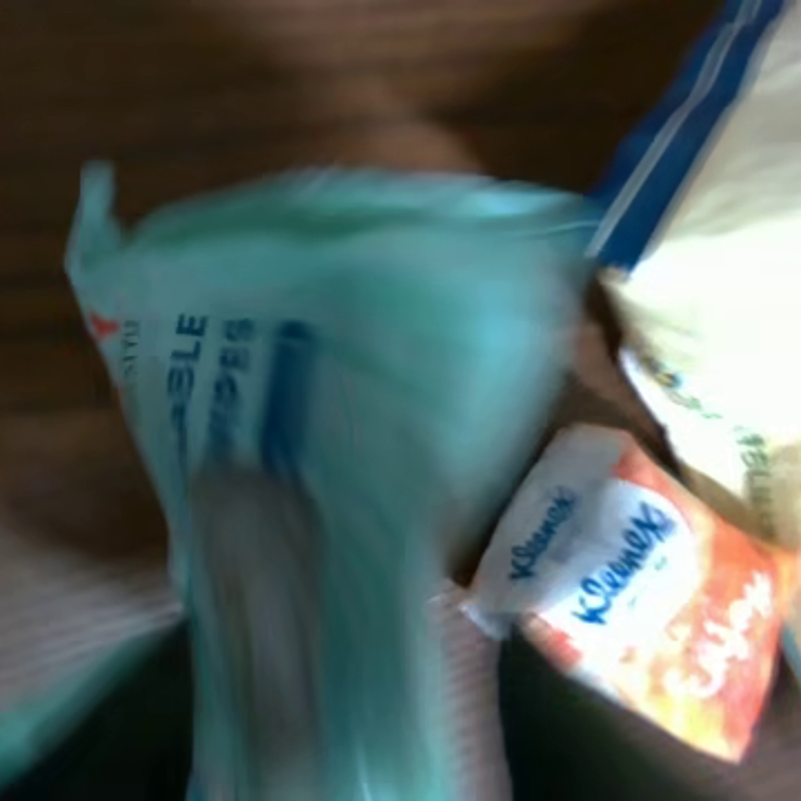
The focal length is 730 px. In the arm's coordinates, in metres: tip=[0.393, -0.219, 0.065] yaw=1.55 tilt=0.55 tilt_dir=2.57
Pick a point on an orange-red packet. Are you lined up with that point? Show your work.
Orange-red packet: pixel (641, 590)
Where the gripper would land: (239, 553)
Error right in the image ≈ 0.072 m
Error up in the image ≈ -0.004 m
Image right, in the arm's axes = (cos(yaw), sin(yaw)) = (cos(1.55), sin(1.55)) = (0.021, 1.000)
Image up, in the arm's axes = (-sin(yaw), cos(yaw)) = (-1.000, 0.021)
Move = error right · image right + error up · image up = 0.072 · (0.021, 1.000) + (-0.004) · (-1.000, 0.021) = (0.006, 0.072) m
Goal = tip + move = (0.393, -0.219) + (0.006, 0.072) = (0.399, -0.147) m
Length of the move = √(0.006² + 0.072²) = 0.072 m
Lined up (within 0.02 m)? 0.072 ≥ 0.02, so no
